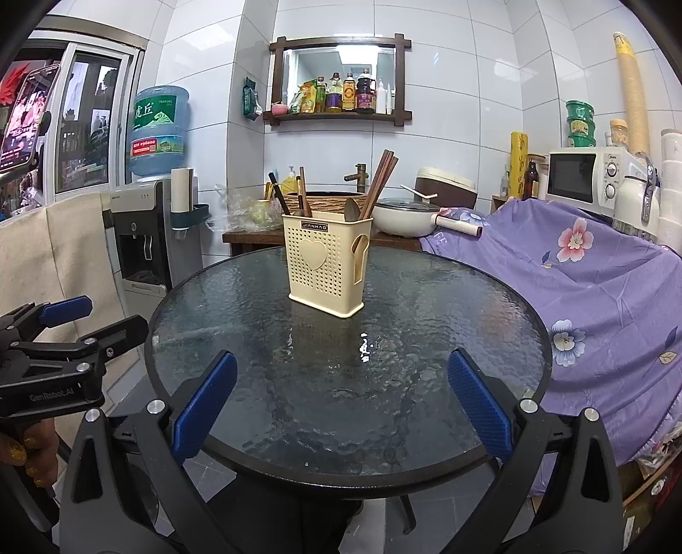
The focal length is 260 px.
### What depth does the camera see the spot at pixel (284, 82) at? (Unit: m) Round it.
about 1.15 m

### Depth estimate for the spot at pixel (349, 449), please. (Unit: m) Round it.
about 0.20 m

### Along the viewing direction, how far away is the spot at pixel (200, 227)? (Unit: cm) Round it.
about 107 cm

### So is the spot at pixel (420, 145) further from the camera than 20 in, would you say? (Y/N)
Y

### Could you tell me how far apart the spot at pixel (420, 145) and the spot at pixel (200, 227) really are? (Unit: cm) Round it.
about 117 cm

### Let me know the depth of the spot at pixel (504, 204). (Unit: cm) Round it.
about 105 cm

